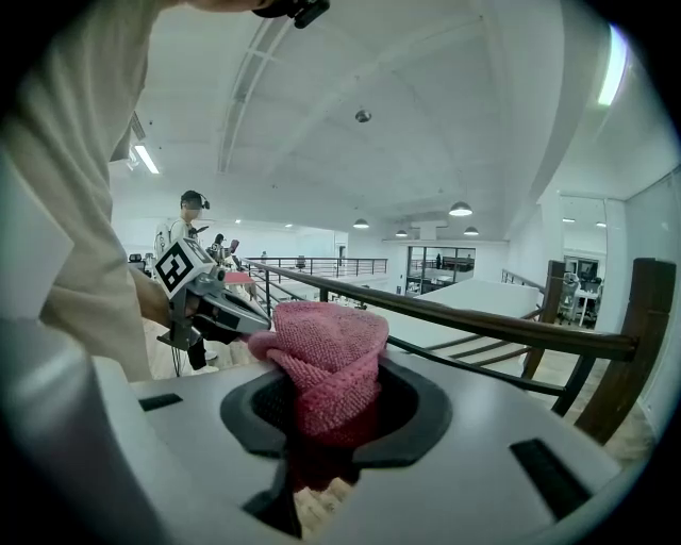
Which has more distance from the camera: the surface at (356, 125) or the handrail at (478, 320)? the surface at (356, 125)
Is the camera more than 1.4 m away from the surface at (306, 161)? yes
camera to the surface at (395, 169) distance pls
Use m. 3.70 m
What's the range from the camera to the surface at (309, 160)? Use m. 3.48 m
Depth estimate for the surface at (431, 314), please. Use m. 0.58 m
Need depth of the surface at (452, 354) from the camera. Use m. 1.71 m
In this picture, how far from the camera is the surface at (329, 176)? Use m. 4.19 m
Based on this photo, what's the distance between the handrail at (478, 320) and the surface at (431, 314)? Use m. 0.18 m
